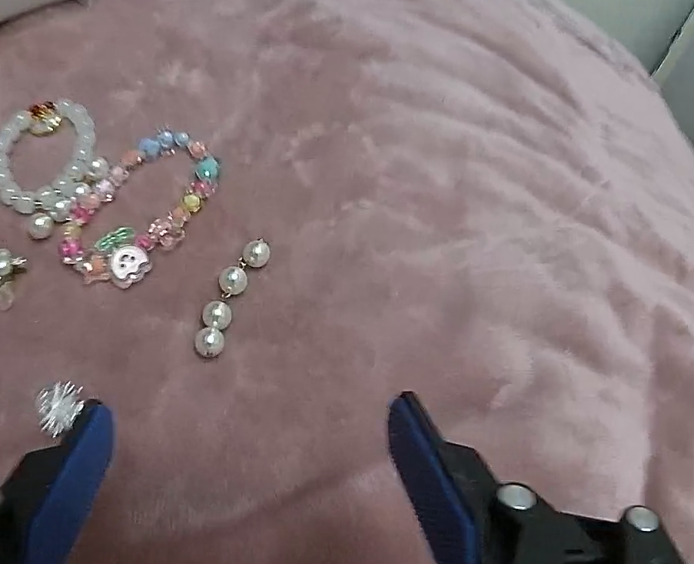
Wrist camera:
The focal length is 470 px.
Now determine: pixel x=560, y=37 or pixel x=181, y=225, which is farther from the camera?
Pixel x=560, y=37
Now determine: pixel x=401, y=287 or pixel x=459, y=71, which is farther from the camera?
Pixel x=459, y=71
Now determine: pixel x=569, y=185 or pixel x=94, y=307, which is farther from the camera?
Pixel x=569, y=185
Now find how far pixel x=181, y=225 is from pixel x=94, y=307. Report lengths in inches. No need to be exact.
2 inches
distance from camera to pixel x=544, y=432 (inches)? No need to be exact.
8 inches
